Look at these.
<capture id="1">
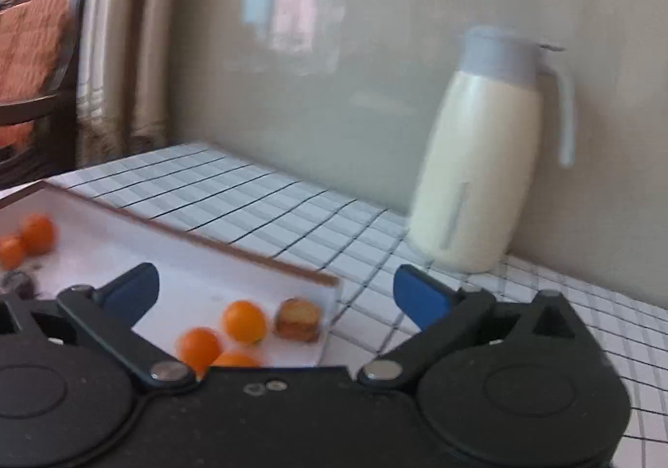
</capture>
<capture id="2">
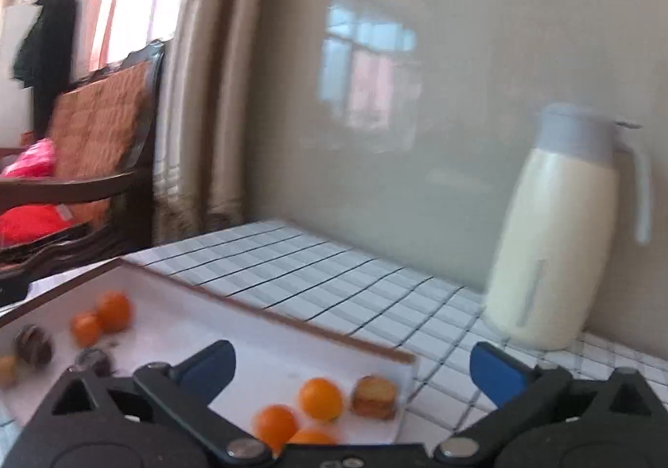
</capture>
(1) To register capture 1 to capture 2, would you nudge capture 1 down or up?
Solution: down
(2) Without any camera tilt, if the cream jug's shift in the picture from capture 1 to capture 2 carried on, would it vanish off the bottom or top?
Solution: bottom
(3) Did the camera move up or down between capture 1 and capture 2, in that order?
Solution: up
